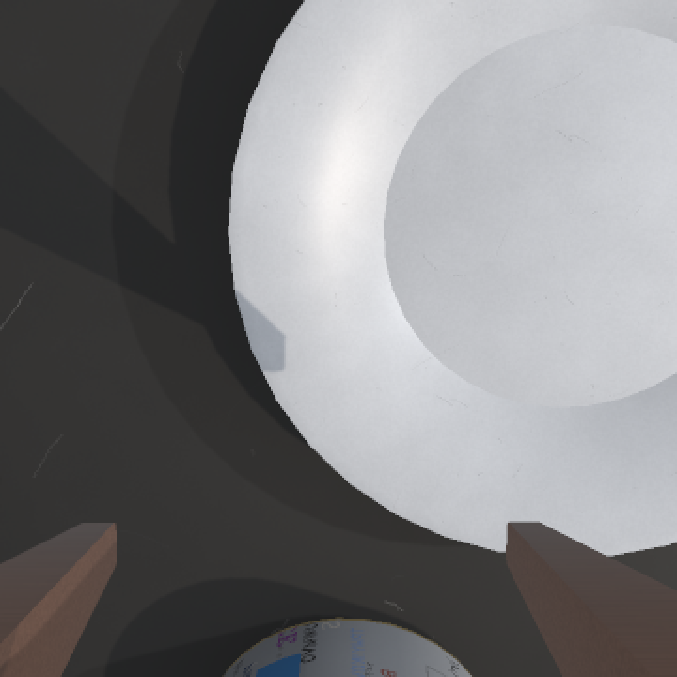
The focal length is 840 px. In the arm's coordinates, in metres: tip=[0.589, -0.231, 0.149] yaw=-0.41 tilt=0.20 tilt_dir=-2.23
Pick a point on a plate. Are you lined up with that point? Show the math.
Plate: pixel (582, 252)
Going straight down, the gripper lands at: (322, 427)
Error right in the picture: about 0.062 m
Error up in the picture: about 0.041 m
Picture right, in the arm's axes = (cos(yaw), sin(yaw)) = (cos(-0.41), sin(-0.41)) = (0.917, -0.399)
Picture up, in the arm's axes = (-sin(yaw), cos(yaw)) = (0.399, 0.917)
Move = error right * picture right + error up * picture up = 0.062 * (0.917, -0.399) + 0.041 * (0.399, 0.917) = (0.073, 0.013) m
Target = tip + move = (0.589, -0.231) + (0.073, 0.013) = (0.662, -0.218) m
Distance to move = sqrt(0.073^2 + 0.013^2) = 0.074 m
Lined up (within 0.02 m)? 0.074 >= 0.02, so no
